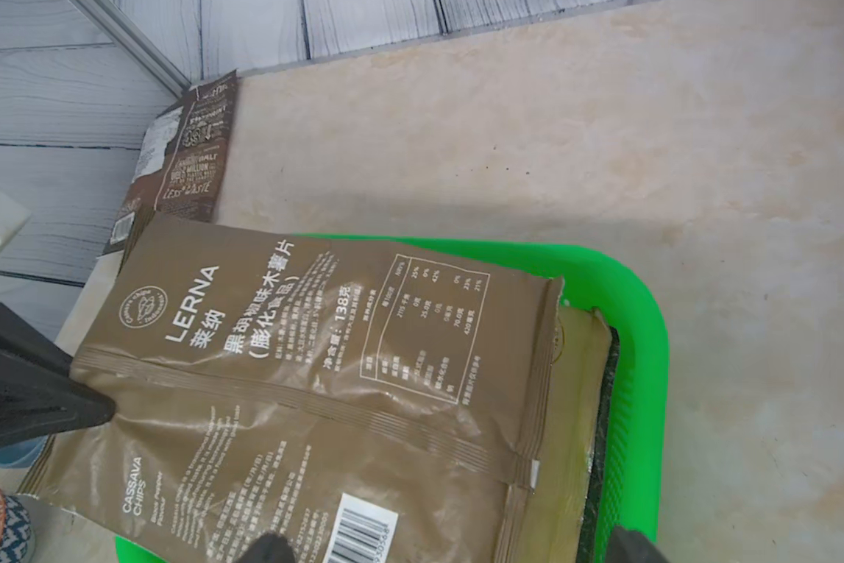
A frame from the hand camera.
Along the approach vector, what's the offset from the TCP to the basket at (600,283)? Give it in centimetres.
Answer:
21.9 centimetres
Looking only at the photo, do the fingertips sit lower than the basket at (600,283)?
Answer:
yes
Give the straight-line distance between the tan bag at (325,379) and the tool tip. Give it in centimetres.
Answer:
16.6 centimetres
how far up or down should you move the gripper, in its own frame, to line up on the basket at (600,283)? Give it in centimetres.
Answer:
6.9 centimetres down
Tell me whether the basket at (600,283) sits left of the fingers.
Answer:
no
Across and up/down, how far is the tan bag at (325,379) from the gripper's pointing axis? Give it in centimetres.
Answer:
6.5 centimetres left, then 7.4 centimetres down
